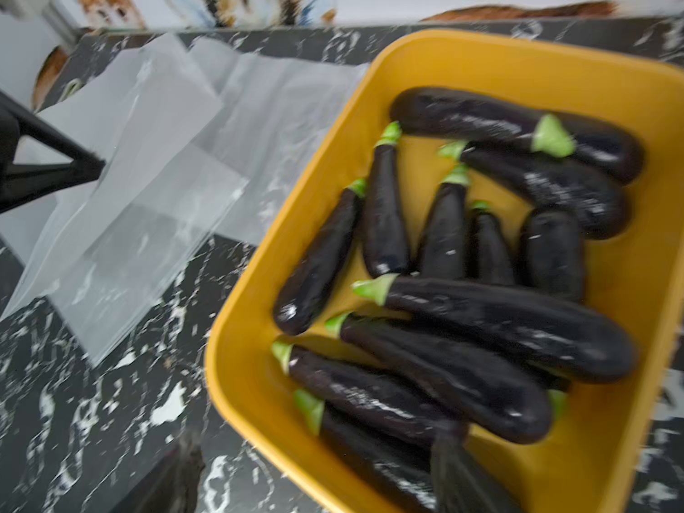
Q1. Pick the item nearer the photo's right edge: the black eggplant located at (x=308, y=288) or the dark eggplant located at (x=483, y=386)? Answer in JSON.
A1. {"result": "the dark eggplant"}

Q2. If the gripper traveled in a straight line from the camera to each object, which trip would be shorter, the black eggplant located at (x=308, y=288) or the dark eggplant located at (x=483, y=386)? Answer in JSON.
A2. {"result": "the dark eggplant"}

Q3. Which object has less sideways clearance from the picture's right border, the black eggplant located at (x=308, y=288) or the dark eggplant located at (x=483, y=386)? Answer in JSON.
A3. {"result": "the dark eggplant"}

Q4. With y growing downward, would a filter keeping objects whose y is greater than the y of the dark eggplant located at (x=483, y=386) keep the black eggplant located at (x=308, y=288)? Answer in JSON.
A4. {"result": "no"}

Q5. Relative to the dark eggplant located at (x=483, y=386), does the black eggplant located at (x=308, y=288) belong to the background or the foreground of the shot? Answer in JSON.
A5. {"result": "the background"}

